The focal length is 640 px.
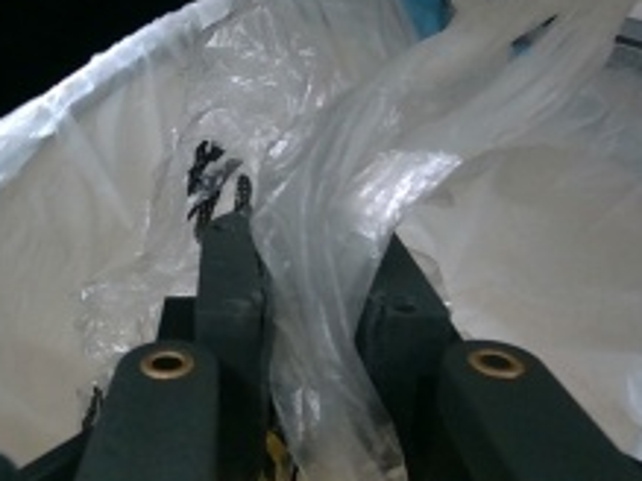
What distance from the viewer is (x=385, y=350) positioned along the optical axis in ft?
0.272

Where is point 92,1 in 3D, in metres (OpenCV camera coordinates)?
(-0.430, -0.450, 1.139)

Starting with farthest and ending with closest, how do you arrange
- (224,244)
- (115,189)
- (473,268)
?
(473,268), (115,189), (224,244)

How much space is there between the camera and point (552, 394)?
0.229ft

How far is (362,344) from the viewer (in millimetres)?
88

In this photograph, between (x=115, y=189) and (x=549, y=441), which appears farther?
(x=115, y=189)

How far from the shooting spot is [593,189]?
0.664 ft

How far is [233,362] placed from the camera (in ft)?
0.261

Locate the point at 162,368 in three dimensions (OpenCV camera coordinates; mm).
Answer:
(-18, 15, 71)

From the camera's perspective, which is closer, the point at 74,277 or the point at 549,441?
the point at 549,441

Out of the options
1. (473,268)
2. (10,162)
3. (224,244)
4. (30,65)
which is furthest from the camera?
(30,65)

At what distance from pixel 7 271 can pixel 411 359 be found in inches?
6.05

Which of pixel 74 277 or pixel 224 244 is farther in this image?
pixel 74 277

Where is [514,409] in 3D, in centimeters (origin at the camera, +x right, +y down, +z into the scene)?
(1.9, 1.7, 6.7)

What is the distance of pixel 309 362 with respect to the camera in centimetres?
9.1

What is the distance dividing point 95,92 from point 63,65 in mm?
1112

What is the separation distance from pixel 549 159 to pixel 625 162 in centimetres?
2.3

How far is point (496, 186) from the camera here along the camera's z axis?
238 mm

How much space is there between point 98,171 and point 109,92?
0.028 m

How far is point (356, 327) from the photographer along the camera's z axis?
0.294 ft

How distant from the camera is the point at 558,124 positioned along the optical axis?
0.646 ft

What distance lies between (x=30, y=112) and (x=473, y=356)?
154mm

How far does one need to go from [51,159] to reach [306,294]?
130mm
